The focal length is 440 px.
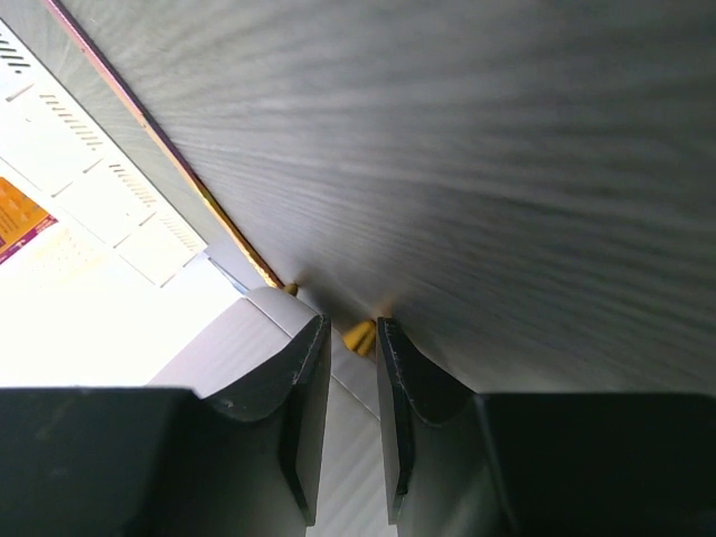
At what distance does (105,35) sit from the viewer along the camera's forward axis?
0.140 metres

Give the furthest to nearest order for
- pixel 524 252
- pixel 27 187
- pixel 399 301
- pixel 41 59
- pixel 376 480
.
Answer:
1. pixel 27 187
2. pixel 41 59
3. pixel 376 480
4. pixel 399 301
5. pixel 524 252

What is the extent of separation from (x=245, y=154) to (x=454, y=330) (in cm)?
7.7

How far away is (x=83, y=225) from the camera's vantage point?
431 mm

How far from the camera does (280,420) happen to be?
62 mm

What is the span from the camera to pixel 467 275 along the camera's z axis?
3.16 inches

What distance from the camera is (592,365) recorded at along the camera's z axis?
0.071 m

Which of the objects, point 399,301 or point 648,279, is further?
point 399,301

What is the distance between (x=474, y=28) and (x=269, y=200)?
4.53 inches

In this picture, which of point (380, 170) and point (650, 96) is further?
point (380, 170)

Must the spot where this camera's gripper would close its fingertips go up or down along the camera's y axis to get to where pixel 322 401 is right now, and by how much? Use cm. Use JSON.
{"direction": "down", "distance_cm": 1.9}

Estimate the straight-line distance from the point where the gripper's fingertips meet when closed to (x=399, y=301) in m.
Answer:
0.030

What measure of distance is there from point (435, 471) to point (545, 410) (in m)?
0.027

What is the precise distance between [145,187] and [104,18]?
368 mm

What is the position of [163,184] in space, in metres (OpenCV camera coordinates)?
(-0.167, -0.072, 0.372)

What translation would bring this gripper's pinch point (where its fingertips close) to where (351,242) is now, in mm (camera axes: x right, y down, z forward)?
(1, -25, -33)

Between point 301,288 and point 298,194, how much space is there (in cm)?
13.0

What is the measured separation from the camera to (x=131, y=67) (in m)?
0.146

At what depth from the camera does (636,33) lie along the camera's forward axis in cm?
3.1

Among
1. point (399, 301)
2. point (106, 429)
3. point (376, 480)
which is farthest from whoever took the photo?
point (376, 480)

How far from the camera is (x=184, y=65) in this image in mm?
106

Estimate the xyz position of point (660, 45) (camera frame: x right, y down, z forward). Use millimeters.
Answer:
(21, -16, 30)

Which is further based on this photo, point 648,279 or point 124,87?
point 124,87

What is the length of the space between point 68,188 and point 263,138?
39.7 centimetres

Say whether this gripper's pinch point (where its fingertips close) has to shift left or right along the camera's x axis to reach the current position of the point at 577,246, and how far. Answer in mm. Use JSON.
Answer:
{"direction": "right", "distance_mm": 29}

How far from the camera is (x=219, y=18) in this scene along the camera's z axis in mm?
74

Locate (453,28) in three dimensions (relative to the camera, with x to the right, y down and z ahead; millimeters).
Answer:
(9, -23, 42)
